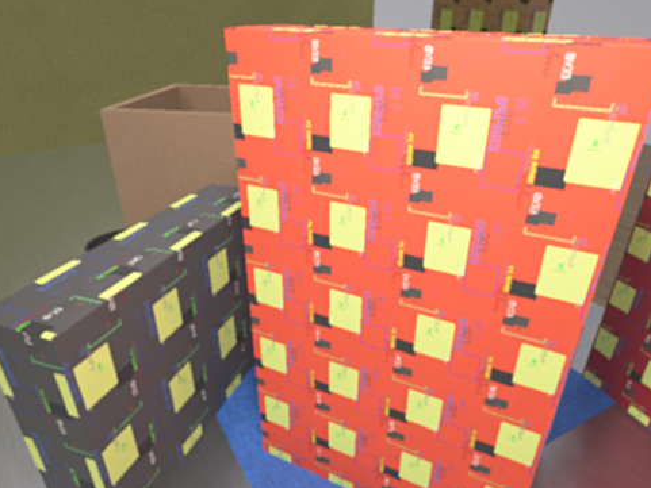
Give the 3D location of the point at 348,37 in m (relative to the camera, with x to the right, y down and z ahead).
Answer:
(0.011, -0.093, 0.223)

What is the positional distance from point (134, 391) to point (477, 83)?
0.28 meters

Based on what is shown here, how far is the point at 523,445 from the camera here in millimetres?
261

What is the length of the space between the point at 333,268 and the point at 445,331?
73 mm

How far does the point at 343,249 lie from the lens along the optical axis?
27.0 cm

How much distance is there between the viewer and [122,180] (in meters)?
0.58

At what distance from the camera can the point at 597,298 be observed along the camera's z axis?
200.0cm

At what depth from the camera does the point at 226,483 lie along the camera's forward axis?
363mm

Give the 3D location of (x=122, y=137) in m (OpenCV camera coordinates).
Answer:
(-0.231, -0.121, 0.559)

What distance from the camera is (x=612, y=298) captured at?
428mm

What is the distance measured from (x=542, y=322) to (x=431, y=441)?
0.381 ft

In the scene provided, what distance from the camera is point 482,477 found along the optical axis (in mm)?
285

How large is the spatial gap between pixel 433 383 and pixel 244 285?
0.22m

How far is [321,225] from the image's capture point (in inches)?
10.66
